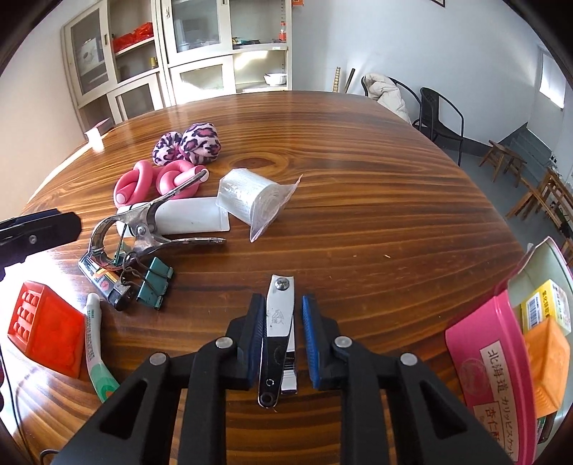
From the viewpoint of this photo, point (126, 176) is 18.8cm away.
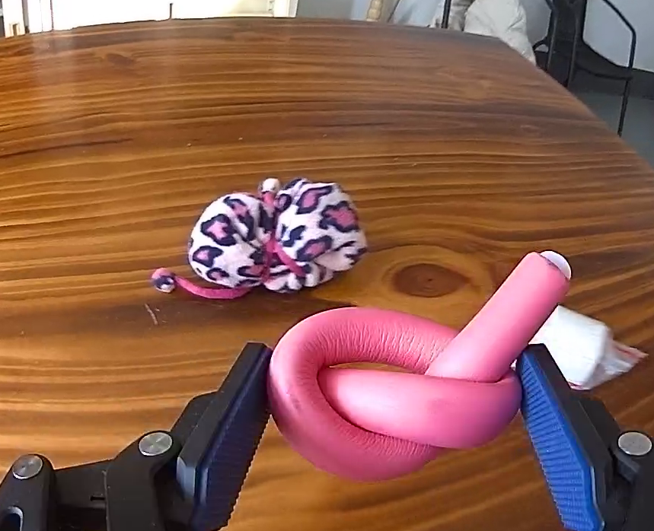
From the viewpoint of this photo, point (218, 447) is 8.2cm away.
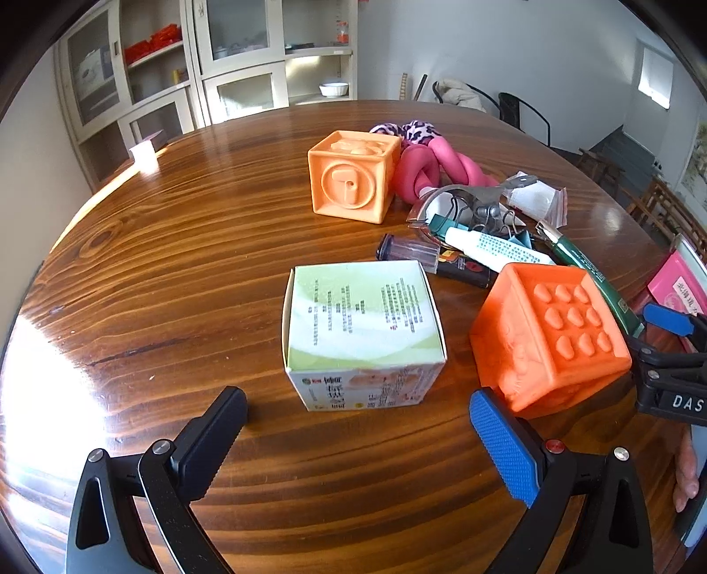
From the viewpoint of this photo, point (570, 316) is 8.2cm away.
